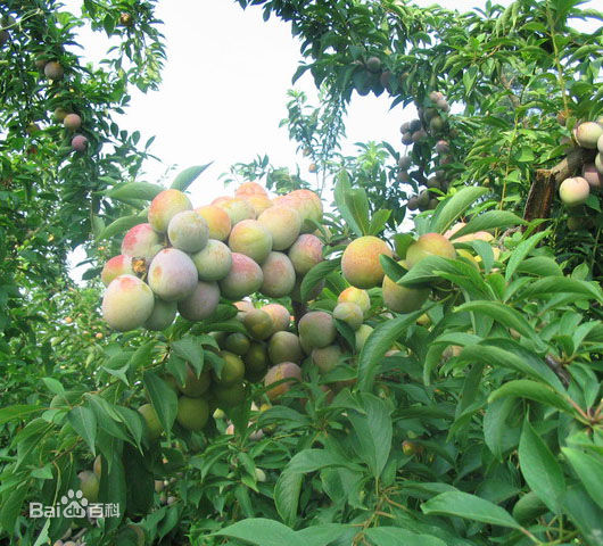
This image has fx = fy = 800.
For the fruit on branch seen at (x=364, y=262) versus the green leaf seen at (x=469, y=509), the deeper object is the fruit on branch.
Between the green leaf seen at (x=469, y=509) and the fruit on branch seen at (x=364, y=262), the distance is 27 cm.
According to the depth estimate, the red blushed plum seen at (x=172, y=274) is 74 cm from the camera.
